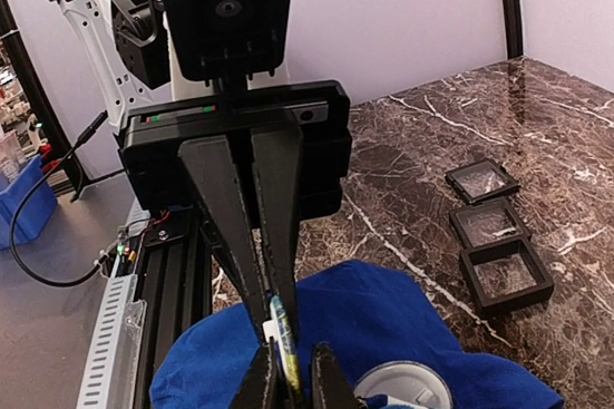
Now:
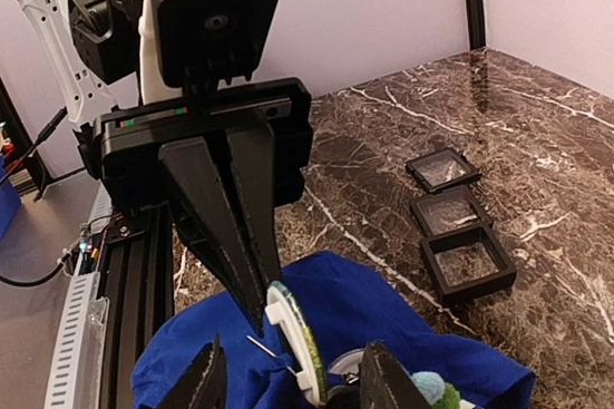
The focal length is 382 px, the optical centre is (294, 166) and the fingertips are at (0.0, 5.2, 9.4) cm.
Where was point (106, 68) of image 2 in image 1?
[150, 73]
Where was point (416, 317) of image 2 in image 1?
[447, 333]
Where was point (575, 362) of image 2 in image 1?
[608, 378]
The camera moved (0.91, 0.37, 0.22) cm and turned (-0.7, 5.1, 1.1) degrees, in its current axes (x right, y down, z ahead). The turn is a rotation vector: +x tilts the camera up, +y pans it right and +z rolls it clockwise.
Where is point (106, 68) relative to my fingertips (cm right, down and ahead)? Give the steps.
Match in image 1: (150, 73)
Lens distortion: too large to triangulate
Estimated depth ≈ 24.1 cm
Right of the camera ≈ -13.3 cm
Down from the camera ≈ -6.9 cm
Offset = (right, down, depth) - fingertips = (-13.3, -6.9, 24.1) - (0.0, 5.2, 9.4) = (-13.3, -12.1, 14.7) cm
Would closing now pinch that exact spot? no
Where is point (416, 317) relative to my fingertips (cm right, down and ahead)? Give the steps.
Match in image 1: (447, 333)
Lens distortion: too large to triangulate
Estimated depth ≈ 24.8 cm
Right of the camera ≈ 8.7 cm
Down from the camera ≈ 10.7 cm
Offset = (right, down, depth) - fingertips = (8.7, 10.7, 24.8) - (0.0, 5.2, 9.4) = (8.7, 5.5, 15.4) cm
Would closing now pinch that exact spot? no
